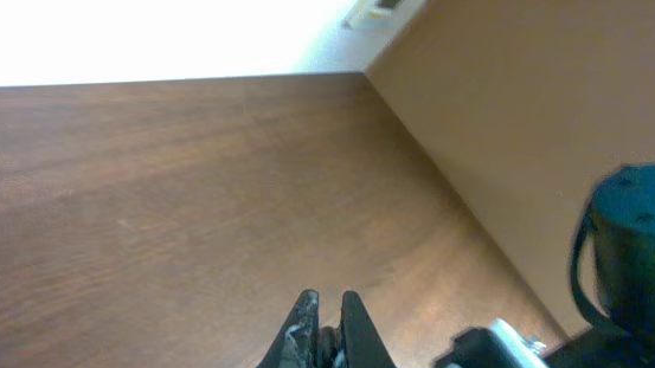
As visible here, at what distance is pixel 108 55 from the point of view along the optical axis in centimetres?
47.1

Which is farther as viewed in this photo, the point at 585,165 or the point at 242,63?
the point at 585,165

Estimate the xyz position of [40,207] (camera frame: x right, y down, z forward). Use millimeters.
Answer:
(-278, 23, 378)

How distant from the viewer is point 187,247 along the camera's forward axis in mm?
443

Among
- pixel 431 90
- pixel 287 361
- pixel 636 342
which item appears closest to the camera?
pixel 287 361

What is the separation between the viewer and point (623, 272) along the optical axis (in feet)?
0.504

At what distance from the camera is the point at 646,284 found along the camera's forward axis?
0.149 metres

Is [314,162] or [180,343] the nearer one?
[180,343]

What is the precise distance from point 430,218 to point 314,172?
11.16 inches

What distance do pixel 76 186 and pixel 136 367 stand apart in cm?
19.6

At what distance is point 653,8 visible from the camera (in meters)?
0.658

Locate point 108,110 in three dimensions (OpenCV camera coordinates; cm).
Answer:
(-27.4, -9.2, 48.3)

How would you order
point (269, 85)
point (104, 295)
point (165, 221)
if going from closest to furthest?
1. point (104, 295)
2. point (165, 221)
3. point (269, 85)

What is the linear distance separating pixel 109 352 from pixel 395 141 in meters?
0.691

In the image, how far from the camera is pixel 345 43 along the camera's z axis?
2.642ft

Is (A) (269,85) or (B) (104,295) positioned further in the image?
(A) (269,85)

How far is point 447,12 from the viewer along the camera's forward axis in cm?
85.8

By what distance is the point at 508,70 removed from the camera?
811 mm

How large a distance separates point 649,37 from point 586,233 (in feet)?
2.430

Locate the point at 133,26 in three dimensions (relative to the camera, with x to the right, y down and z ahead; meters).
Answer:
(-0.231, -0.188, 0.457)

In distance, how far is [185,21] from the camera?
0.499 m

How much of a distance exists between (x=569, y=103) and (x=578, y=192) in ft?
0.609

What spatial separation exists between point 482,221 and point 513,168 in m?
0.147
